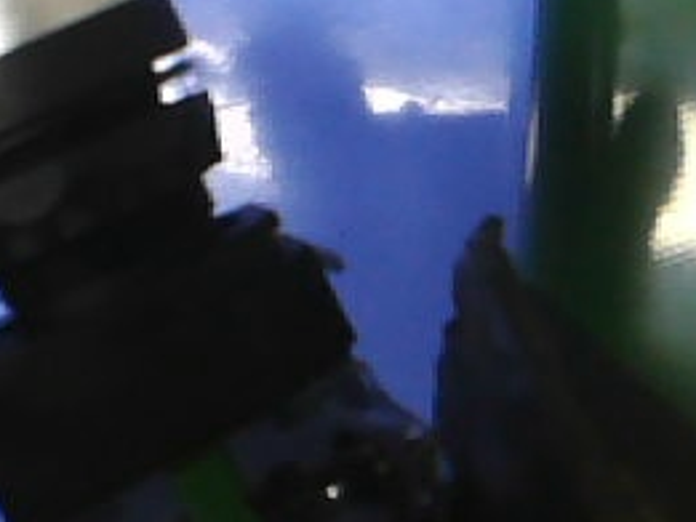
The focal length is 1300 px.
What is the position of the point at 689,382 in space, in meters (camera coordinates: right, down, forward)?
(0.036, 0.012, 0.147)

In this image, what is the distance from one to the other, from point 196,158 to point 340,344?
0.067 feet

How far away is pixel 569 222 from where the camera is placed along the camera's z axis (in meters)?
0.15

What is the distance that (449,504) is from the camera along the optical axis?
0.395 feet

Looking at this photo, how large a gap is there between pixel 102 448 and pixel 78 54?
0.108 ft

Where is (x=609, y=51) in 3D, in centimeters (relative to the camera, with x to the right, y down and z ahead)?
(2.8, -2.3, 14.5)

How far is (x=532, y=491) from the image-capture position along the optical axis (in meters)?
0.10

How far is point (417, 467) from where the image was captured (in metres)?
0.12

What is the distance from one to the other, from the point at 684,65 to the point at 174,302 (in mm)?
65

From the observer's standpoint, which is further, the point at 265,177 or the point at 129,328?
the point at 265,177

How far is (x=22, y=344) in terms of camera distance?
0.366ft

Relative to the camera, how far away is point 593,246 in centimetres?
14.7

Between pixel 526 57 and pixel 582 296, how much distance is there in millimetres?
71

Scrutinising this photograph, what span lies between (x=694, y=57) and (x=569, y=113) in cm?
1.4

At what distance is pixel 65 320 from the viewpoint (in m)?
0.11

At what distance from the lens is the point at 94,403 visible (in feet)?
0.36

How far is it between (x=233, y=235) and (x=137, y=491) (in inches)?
0.90

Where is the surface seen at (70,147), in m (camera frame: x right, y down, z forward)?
(-0.024, -0.009, 0.110)

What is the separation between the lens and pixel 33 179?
108 mm
